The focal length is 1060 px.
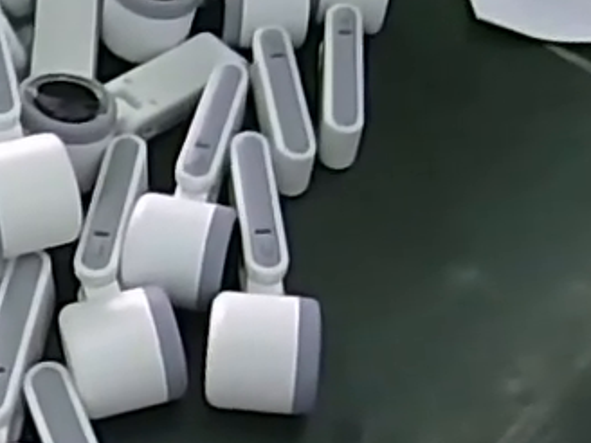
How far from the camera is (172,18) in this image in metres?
0.659

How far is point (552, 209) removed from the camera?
0.641 metres

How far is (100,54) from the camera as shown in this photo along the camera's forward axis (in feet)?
2.187

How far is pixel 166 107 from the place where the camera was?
2.073 ft

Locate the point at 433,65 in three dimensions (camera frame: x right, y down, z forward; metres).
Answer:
(0.091, -0.105, 0.725)

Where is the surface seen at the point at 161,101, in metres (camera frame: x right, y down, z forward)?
(-0.082, -0.072, 0.634)

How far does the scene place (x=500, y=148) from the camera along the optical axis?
2.194 ft

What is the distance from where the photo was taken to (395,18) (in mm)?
776

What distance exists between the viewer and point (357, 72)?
0.646 m

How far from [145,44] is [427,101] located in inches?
7.40

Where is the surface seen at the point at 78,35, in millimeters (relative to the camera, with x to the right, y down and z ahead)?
(-139, -119, 663)

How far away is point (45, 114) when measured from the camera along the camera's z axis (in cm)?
58.6

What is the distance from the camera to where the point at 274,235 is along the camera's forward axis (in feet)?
1.849
